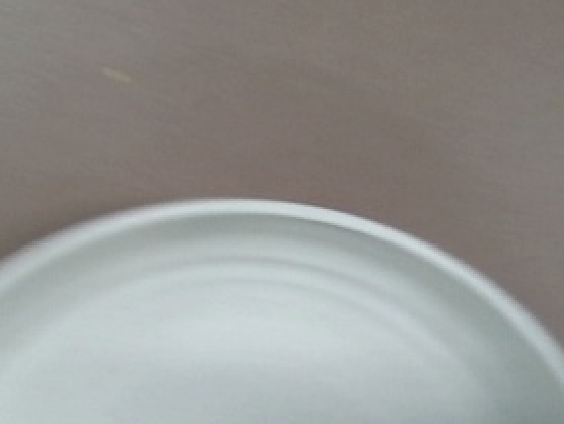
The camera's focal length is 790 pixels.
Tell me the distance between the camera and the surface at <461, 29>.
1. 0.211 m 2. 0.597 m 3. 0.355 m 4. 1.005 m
1.
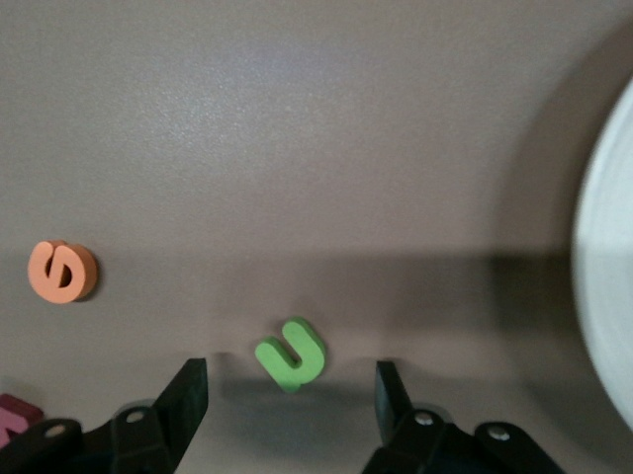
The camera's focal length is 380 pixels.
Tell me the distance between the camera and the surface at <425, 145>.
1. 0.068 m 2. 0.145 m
2.
